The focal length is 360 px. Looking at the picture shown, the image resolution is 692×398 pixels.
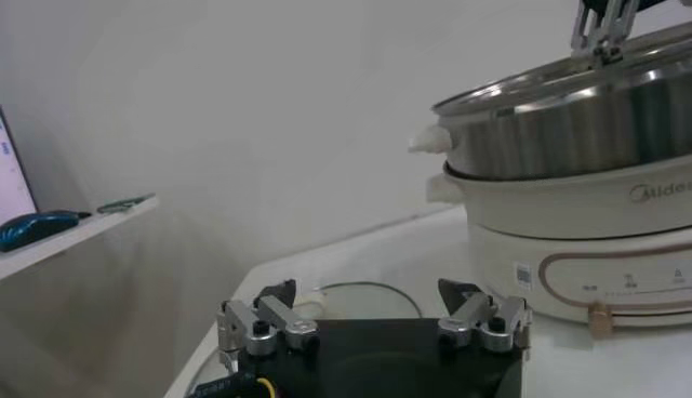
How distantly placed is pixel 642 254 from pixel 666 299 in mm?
41

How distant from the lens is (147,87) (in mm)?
691

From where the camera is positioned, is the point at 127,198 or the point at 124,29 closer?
the point at 124,29

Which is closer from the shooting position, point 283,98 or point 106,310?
point 283,98

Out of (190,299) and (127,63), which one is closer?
(127,63)

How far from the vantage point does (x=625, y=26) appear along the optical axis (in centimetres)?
25.0

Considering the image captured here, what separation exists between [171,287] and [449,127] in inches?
28.86

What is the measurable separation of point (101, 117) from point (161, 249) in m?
0.30

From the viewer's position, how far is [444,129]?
0.37 meters

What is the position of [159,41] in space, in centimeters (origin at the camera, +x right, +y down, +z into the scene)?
(-36.0, -30.4, 66.7)

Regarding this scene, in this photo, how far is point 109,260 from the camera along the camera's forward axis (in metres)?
0.80

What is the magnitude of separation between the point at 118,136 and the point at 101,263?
11.81 inches

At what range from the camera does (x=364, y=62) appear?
65.6cm

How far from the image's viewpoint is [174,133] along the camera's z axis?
71.4 cm

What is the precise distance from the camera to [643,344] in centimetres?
28.5

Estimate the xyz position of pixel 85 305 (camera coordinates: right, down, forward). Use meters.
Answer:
(-0.628, 0.245, 0.837)

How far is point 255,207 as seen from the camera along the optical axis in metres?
0.75
